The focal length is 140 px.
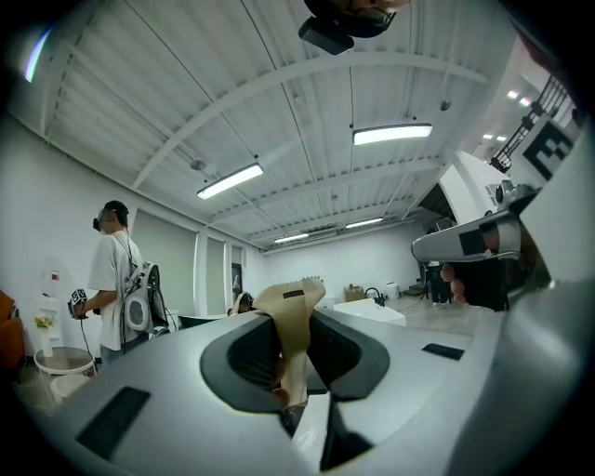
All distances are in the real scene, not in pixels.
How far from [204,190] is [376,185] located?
11.203 feet

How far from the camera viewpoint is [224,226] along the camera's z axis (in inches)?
145.00

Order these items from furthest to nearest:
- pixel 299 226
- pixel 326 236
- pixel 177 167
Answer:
pixel 326 236 > pixel 299 226 > pixel 177 167

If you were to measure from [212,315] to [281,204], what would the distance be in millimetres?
3204

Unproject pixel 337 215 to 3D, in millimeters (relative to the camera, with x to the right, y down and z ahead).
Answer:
(1291, -717, 4033)

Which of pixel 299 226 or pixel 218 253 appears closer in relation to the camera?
pixel 218 253

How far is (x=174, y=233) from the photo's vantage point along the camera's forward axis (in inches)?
97.26

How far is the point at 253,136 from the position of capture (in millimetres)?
1513

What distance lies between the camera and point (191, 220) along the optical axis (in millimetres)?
2889

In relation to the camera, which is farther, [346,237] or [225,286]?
[346,237]

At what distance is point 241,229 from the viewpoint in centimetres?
418.2

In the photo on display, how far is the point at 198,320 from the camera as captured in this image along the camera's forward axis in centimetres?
192.3

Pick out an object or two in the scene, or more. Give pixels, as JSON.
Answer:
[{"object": "backpack", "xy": [138, 307]}, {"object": "toothbrush", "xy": [289, 311]}]

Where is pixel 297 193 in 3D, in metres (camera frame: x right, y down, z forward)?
(0.085, -0.874, 2.619)

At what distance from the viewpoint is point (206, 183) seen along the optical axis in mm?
2142

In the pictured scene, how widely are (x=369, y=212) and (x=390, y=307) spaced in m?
2.76

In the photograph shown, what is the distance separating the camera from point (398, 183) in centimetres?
278.7

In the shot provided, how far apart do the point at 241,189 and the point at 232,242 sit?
86.70 inches
